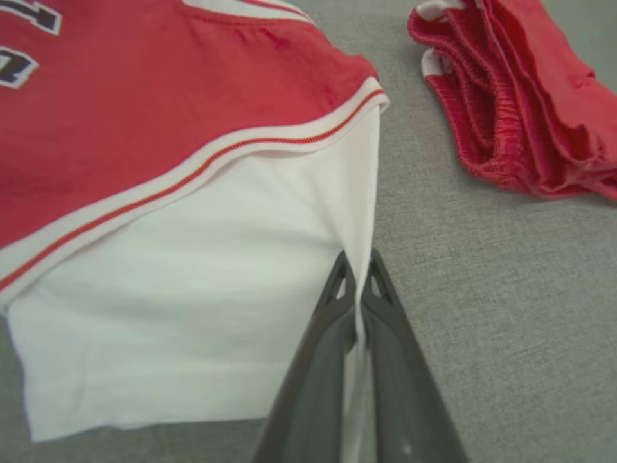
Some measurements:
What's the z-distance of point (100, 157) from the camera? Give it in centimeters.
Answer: 13.7
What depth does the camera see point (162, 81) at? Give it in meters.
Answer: 0.153
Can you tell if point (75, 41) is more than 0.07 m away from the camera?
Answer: yes
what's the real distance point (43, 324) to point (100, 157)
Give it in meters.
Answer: 0.066
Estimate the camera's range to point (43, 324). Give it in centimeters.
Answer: 11.5
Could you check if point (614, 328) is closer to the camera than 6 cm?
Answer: no
